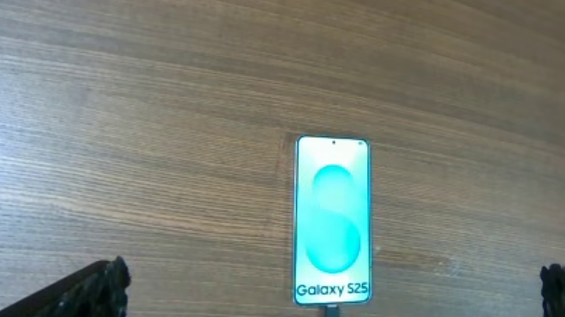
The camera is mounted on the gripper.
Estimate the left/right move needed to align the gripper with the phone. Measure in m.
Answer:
0.01m left
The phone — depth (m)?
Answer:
0.40m
